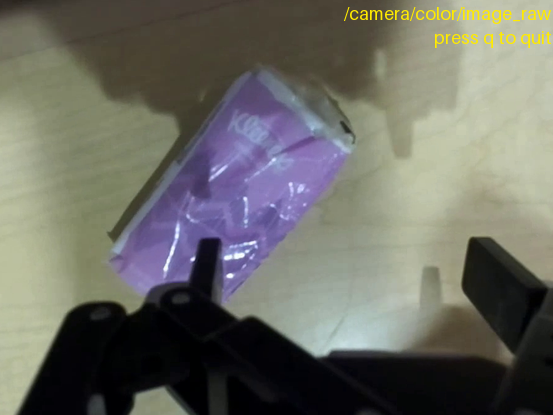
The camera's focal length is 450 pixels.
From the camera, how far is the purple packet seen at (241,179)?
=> Approx. 7.5 inches
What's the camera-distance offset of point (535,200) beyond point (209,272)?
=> Approx. 3.3 inches
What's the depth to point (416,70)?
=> Approx. 8.0 inches
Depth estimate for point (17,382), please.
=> Approx. 9.1 inches
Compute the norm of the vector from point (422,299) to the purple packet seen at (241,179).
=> Approx. 4.3 inches
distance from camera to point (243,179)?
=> Approx. 7.5 inches
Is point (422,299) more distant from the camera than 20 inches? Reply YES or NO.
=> NO
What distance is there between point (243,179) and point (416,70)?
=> Approx. 3.6 inches
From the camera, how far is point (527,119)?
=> Approx. 8.1 inches
